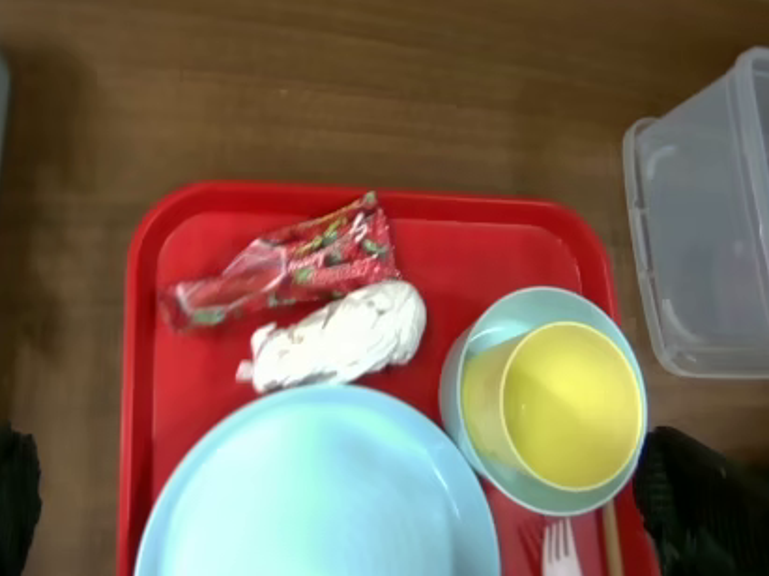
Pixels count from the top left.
### If you convert top-origin pixel y to y-up coordinates using y' = height - y, which has the larger y', the crinkled red wrapper or the yellow cup?
The crinkled red wrapper

### In standard pixel coordinates, does the crinkled red wrapper have a smaller x-coordinate than the yellow cup?
Yes

### Tap the crinkled red wrapper on its right side, camera view. Does the crinkled red wrapper end up closer or farther, relative to the yellow cup?
Farther

